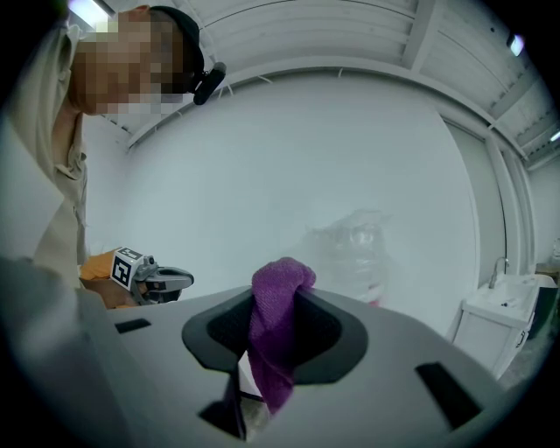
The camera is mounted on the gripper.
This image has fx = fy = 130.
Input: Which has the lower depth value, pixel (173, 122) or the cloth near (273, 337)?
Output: cloth near (273, 337)
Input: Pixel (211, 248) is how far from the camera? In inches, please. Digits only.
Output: 29.2
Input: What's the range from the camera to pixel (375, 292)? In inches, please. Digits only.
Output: 11.0
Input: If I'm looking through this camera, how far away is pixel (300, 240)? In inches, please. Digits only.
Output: 25.8
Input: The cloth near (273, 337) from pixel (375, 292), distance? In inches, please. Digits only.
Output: 13.2
